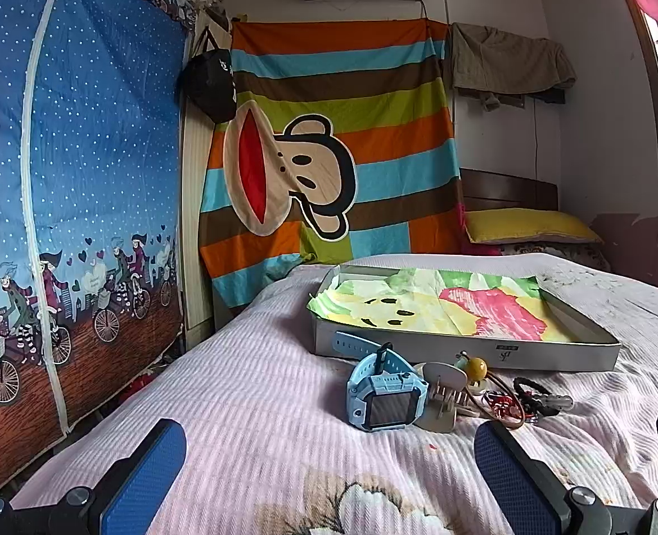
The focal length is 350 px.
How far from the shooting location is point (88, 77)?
2.156 ft

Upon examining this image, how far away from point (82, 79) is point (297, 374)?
3.105ft

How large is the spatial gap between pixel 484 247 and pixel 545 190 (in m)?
0.829

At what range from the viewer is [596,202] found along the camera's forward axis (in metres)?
1.369

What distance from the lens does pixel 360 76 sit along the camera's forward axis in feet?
5.669

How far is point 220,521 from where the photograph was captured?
116mm

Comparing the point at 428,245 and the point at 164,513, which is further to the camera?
the point at 428,245

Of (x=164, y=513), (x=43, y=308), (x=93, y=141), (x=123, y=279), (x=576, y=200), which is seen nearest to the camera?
(x=164, y=513)

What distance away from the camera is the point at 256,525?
11.6 cm

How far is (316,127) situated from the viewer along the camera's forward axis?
68.53 inches

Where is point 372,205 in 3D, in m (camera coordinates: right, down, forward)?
(0.211, -0.310, 1.697)

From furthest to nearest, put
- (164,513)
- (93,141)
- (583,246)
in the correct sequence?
(583,246) → (93,141) → (164,513)

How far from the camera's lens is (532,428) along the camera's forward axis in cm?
20.1

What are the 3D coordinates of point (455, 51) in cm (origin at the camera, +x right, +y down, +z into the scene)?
(71.6, -129.5, 164.0)

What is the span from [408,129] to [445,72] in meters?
0.474

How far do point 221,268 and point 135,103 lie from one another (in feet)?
2.749

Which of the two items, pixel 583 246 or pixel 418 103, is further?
pixel 418 103

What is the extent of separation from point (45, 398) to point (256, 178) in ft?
4.121

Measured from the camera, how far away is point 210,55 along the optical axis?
1158mm

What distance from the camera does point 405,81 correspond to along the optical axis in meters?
1.733

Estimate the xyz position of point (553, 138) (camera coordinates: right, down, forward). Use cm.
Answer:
(134.9, -85.1, 169.4)

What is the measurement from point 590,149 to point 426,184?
3.219 ft

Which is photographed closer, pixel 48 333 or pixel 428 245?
pixel 48 333
